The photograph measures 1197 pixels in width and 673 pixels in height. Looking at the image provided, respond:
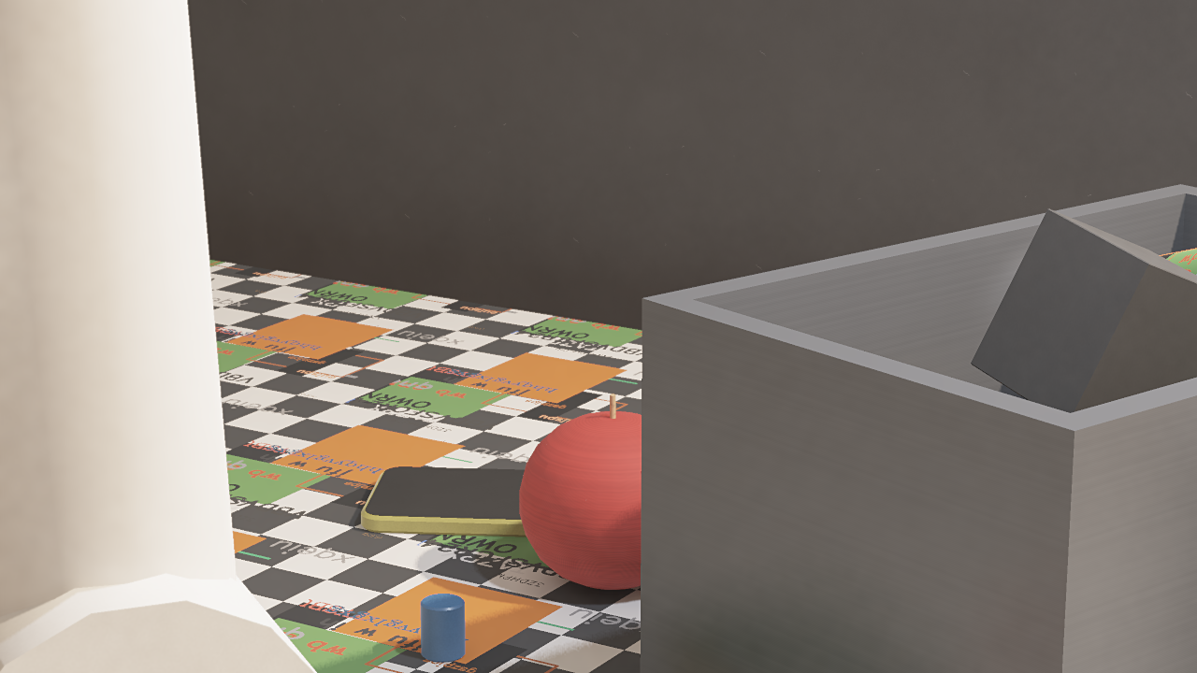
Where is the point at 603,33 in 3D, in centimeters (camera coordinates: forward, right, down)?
(158.7, 0.3, -18.4)

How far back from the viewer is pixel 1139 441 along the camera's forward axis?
2.632ft

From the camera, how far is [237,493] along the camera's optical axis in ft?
4.085

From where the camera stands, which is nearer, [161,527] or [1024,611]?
[161,527]

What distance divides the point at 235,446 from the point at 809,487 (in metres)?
0.504

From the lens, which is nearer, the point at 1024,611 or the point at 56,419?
the point at 56,419

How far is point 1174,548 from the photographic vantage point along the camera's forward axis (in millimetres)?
825

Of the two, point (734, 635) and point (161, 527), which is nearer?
point (161, 527)

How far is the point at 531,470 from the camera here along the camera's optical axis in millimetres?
1108

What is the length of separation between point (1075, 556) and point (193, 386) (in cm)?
30.8

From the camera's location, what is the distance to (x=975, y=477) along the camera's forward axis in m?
0.816

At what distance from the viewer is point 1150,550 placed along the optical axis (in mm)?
818

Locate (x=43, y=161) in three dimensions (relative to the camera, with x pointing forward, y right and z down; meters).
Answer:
(0.570, -0.121, -0.038)

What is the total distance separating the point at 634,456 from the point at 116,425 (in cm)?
51.6

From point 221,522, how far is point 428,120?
106.3 centimetres

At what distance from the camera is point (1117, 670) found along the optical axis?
82.0 centimetres

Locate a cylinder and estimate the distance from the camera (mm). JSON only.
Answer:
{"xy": [442, 627], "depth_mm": 1041}

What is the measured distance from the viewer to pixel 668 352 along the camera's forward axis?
36.37 inches
